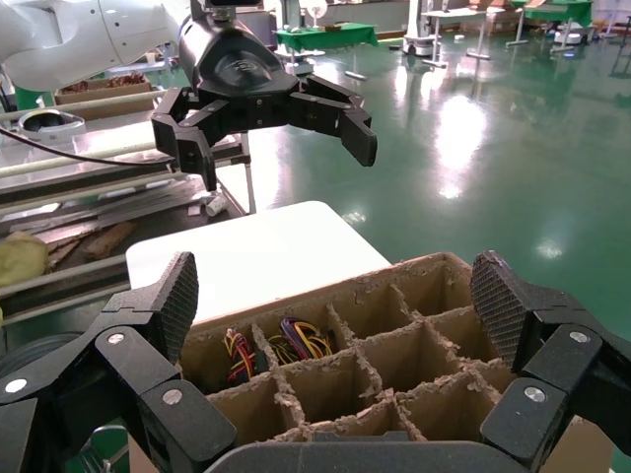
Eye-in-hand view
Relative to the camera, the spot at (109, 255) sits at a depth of 161.9 centimeters.
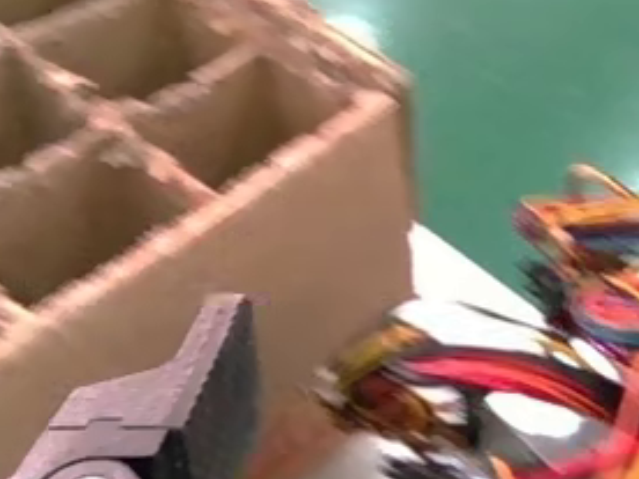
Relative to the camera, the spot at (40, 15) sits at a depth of 62.7 centimeters.
